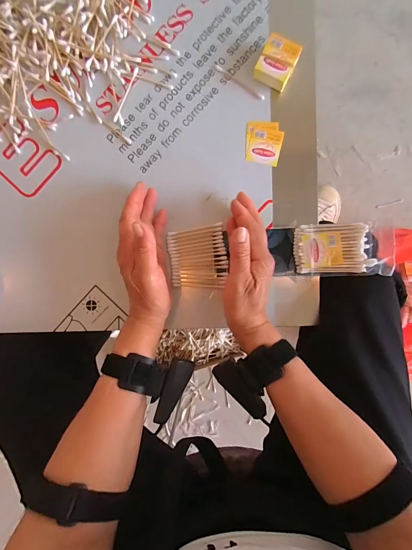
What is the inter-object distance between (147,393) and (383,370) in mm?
258

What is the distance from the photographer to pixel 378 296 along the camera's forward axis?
0.345 m

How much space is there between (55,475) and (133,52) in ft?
1.523

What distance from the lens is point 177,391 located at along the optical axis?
1.078 ft

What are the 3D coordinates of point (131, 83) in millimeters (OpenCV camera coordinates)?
(-94, -241, 371)

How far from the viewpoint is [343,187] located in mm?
818

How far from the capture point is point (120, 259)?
311mm

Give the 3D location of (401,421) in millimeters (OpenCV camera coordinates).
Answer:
(210, 157, 316)

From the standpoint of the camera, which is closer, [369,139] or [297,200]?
[297,200]

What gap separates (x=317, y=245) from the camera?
355mm

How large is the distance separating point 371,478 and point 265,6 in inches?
20.10

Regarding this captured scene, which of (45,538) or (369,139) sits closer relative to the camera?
(45,538)

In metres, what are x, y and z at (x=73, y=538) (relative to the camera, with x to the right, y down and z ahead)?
(-0.102, 0.202, 0.226)

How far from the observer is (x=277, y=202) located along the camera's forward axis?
374 millimetres

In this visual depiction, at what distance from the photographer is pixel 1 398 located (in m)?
0.369

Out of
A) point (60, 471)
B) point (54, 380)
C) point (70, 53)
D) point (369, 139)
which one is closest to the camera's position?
point (60, 471)

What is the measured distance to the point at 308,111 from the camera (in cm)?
36.5

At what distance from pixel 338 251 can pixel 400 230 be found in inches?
22.27

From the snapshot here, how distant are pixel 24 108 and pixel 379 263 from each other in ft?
1.555

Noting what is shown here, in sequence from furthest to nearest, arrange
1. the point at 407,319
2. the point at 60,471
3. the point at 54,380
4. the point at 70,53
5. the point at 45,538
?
the point at 407,319, the point at 54,380, the point at 70,53, the point at 60,471, the point at 45,538

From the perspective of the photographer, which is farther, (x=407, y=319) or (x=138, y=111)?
(x=407, y=319)

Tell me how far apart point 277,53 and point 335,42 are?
67.6 cm

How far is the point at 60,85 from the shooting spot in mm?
372
